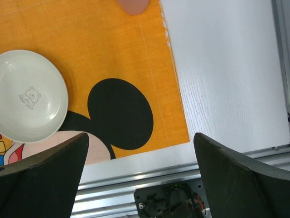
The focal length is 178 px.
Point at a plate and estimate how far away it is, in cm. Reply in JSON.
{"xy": [31, 95], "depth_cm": 39.6}
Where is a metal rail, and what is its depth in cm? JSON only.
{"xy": [179, 176], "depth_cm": 40.4}
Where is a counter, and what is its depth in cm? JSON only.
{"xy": [217, 68], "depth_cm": 37.0}
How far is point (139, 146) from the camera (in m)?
0.397
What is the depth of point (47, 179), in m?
0.085
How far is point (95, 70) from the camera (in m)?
0.381
